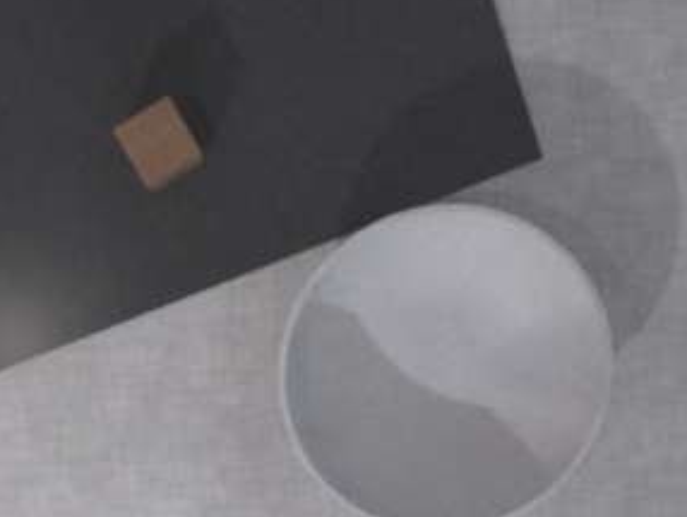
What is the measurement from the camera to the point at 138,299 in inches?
15.54

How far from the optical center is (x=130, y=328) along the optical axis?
0.396m

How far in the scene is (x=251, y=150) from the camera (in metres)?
0.405

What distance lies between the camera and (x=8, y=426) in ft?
1.260

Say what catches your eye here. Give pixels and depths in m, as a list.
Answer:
- cube (159, 145): 0.369 m
- bowl (445, 371): 0.417 m

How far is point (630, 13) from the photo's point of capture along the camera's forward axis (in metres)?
0.440
